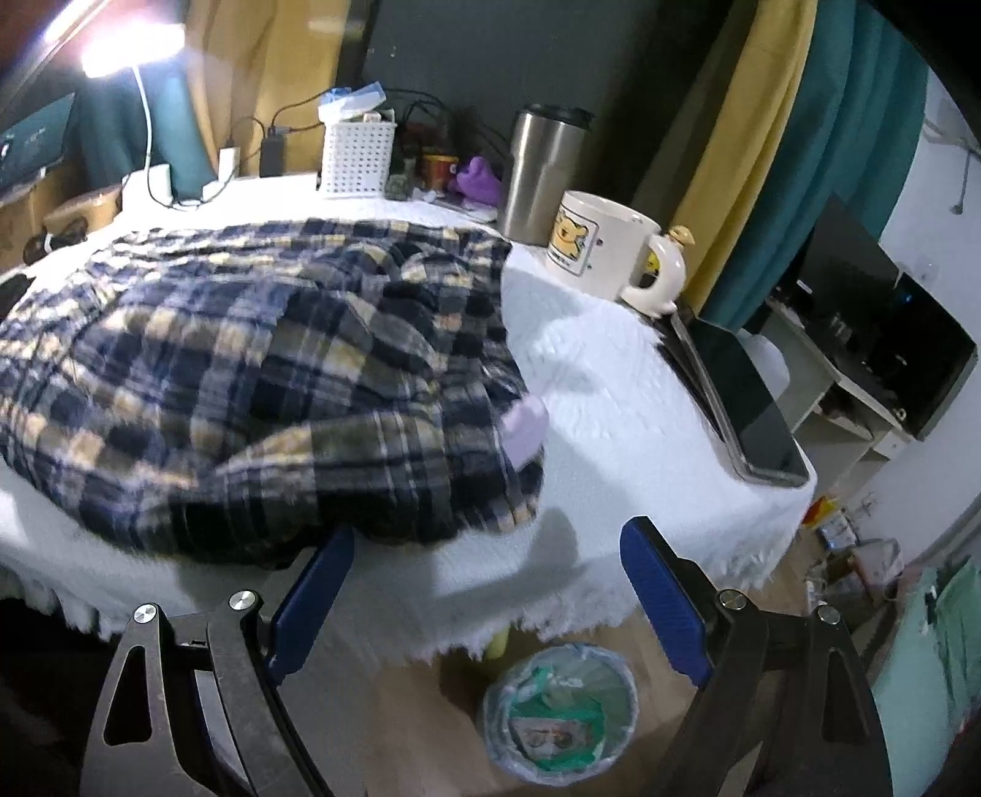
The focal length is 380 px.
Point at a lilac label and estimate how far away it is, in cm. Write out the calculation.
Pixel: (525, 423)
Endpoints: (506, 413), (541, 448)
Apparent size = sqrt((541 - 506)**2 + (448 - 413)**2) = 49 px
Actual size ~ 2.1 cm
Distance = focal length * actual size / apparent size = 380 * 2.1 / 49 = 16.3 cm
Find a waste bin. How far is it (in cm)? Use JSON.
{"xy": [558, 712], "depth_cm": 45.3}
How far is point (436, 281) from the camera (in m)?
0.20
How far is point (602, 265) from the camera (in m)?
0.30
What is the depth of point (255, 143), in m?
0.39
